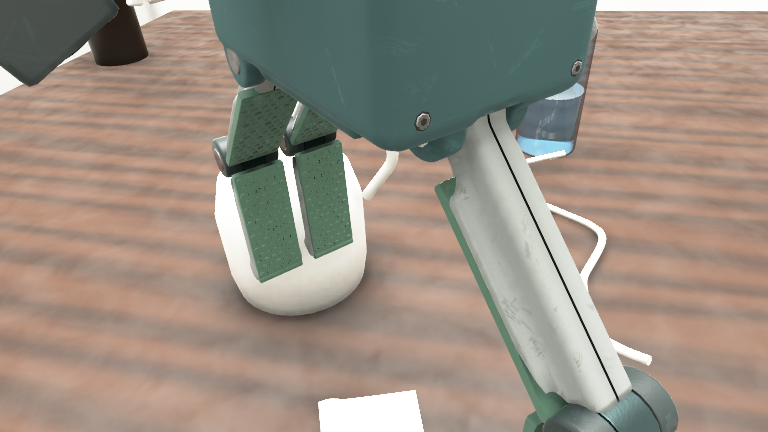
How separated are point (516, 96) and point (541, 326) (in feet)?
0.182

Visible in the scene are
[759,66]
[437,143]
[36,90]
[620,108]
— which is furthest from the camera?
[36,90]

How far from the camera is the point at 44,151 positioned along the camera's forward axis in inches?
24.53

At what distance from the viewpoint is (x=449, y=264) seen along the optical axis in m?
0.420

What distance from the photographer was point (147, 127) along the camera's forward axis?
0.667 meters

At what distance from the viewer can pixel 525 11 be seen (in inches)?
4.18

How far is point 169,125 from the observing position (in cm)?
66.9

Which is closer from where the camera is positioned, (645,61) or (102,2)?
(102,2)

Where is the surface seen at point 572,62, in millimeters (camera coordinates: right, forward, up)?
(46, 123, 37)

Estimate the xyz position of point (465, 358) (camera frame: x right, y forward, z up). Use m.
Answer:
(0.055, 0.341, -0.096)

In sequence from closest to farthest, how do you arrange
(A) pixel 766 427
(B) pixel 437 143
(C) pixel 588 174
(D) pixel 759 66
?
(B) pixel 437 143 < (A) pixel 766 427 < (C) pixel 588 174 < (D) pixel 759 66

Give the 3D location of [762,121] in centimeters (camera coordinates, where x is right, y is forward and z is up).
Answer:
(45.3, 60.5, 11.3)

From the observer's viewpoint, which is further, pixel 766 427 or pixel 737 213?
pixel 737 213

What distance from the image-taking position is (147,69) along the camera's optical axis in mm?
859

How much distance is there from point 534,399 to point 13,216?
1.841 ft

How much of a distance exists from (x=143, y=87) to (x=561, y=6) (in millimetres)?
810

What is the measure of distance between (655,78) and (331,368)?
0.651 metres

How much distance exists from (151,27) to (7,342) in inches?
35.31

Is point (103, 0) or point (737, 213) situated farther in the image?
point (737, 213)

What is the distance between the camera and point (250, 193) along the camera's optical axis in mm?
250

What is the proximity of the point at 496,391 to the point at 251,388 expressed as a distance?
158 mm

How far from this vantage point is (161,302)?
39.8 cm

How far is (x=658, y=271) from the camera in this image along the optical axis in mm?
402
